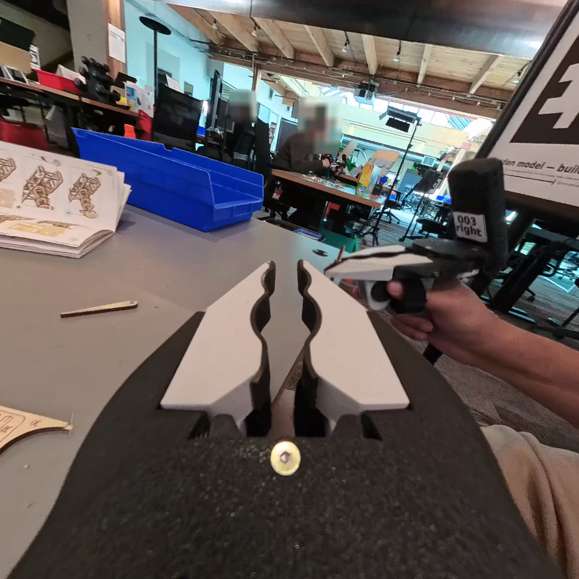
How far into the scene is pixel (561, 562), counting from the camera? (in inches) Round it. 6 inches
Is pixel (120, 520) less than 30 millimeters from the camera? no
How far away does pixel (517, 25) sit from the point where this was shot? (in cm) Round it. 264 centimeters
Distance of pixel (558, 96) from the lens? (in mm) 336 millimeters
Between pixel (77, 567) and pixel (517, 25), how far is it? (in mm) 4651 millimeters
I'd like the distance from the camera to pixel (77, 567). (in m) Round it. 0.04 meters
